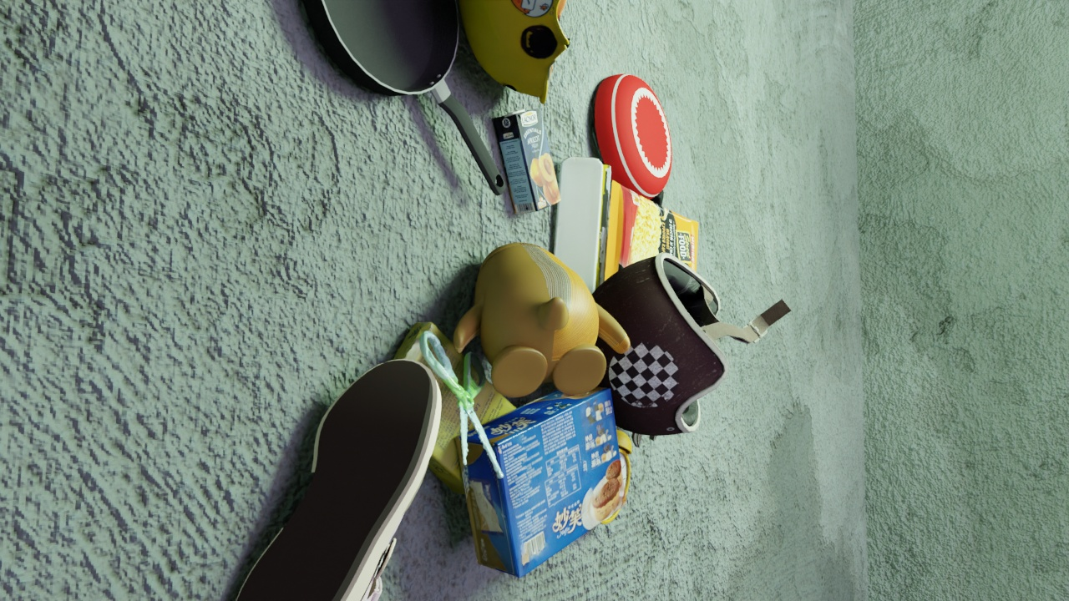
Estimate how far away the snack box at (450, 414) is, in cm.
85.4
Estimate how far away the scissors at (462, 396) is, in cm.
79.0
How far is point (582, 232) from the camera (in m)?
1.075
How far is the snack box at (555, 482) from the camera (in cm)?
89.4
